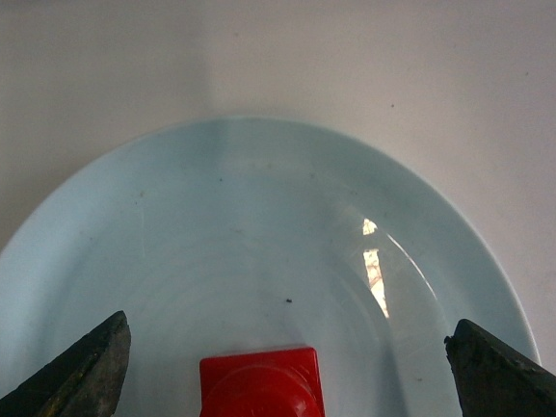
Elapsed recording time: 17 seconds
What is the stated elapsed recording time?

The stated elapsed recording time is 17 seconds.

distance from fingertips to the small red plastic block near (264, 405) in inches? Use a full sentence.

The small red plastic block near (264, 405) is located 0.9 in from the end effector's fingertips.

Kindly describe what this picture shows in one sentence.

The picture shows a glossy red block at a pale blue round plate on a whitish surface, with a dark gripper finger on either side.

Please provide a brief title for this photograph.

Red Block and Pale Blue Plate

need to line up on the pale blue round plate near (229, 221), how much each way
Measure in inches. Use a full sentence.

Getting the TCP in line with the pale blue round plate near (229, 221) takes 0.8 in to the left and 0.1 in up.

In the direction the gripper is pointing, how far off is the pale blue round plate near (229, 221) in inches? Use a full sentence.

Ignoring sideways offset, the pale blue round plate near (229, 221) is ahead of the fingertips along the gripper's axis by 2.1 in.

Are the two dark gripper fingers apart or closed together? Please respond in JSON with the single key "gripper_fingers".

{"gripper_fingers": "apart"}

